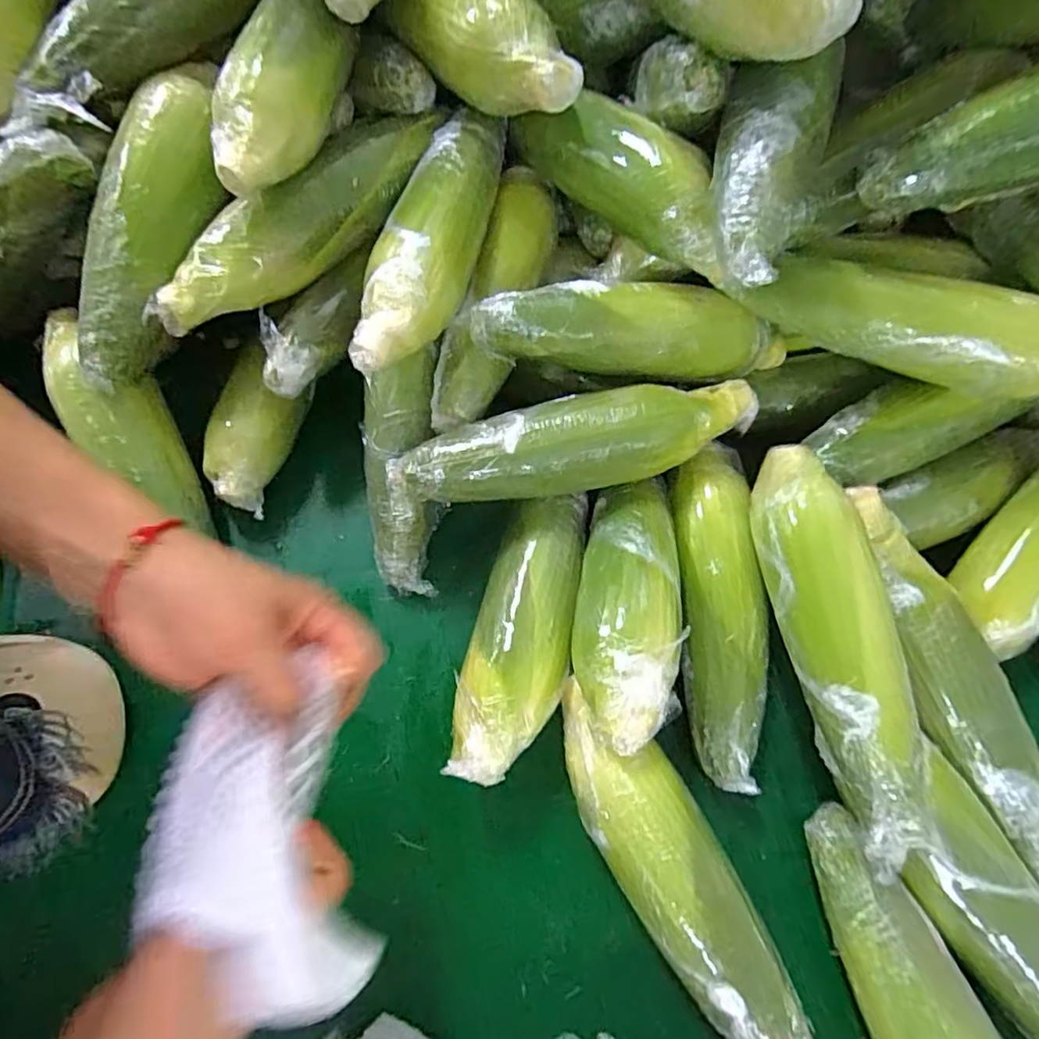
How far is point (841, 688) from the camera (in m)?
0.344
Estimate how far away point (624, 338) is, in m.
0.397
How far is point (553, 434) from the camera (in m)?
0.391
